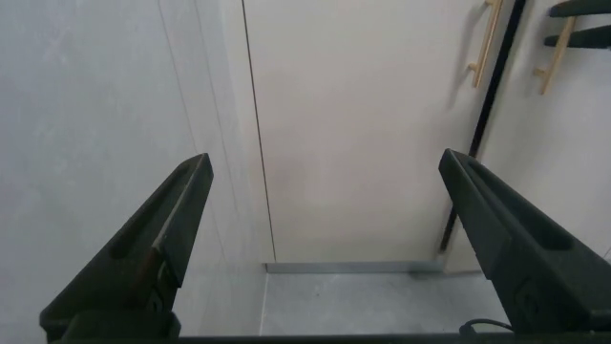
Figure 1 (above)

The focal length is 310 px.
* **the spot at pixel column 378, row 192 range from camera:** 64.8 centimetres.
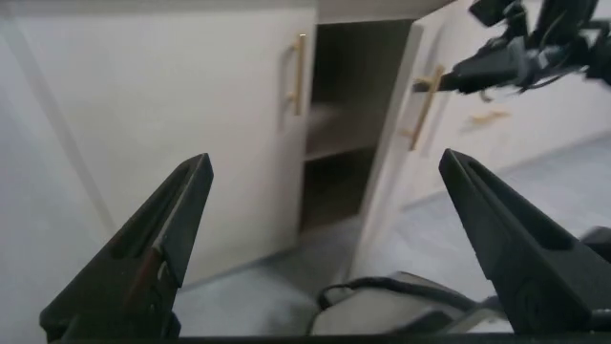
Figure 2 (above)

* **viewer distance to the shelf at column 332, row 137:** 78.1 centimetres.
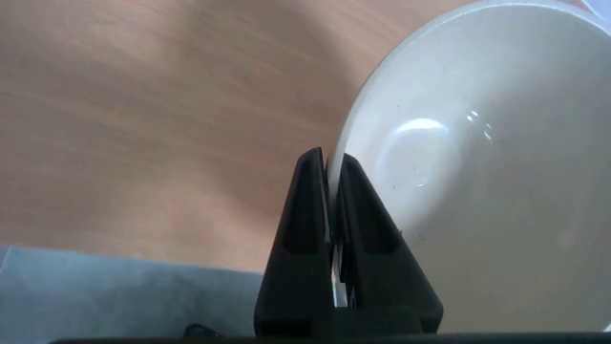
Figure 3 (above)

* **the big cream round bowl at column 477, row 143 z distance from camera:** 16.6 centimetres.
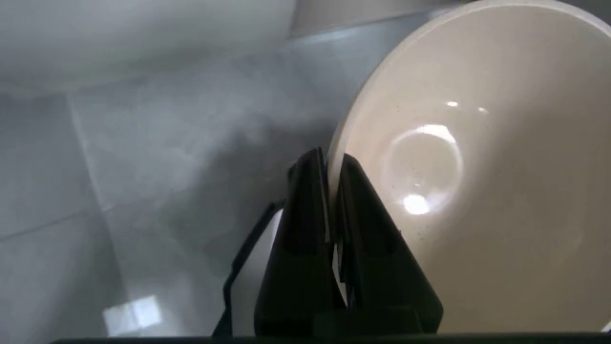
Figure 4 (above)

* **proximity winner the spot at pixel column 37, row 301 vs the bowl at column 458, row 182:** The bowl at column 458, row 182.
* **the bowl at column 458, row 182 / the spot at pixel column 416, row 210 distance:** 2.7 centimetres.
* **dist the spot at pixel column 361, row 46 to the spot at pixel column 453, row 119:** 59.7 centimetres.
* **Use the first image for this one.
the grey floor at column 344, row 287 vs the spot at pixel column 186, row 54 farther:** The grey floor at column 344, row 287.
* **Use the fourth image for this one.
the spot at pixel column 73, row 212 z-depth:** 55.3 centimetres.
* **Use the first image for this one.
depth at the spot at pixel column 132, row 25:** 20.6 centimetres.
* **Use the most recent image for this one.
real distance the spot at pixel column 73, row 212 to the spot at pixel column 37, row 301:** 17.1 centimetres.
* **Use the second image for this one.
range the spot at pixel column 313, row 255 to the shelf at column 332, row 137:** 42.2 centimetres.
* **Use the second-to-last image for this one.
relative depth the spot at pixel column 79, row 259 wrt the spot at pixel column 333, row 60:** 53.3 centimetres.
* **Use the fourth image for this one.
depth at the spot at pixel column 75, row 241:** 53.8 centimetres.
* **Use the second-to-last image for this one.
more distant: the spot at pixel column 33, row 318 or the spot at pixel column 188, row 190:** The spot at pixel column 33, row 318.
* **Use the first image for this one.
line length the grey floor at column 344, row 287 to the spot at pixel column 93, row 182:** 76.4 centimetres.
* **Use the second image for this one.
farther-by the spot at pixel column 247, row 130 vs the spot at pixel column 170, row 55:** 14.3 centimetres.
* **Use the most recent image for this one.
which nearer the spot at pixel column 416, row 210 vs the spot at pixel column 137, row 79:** The spot at pixel column 416, row 210.
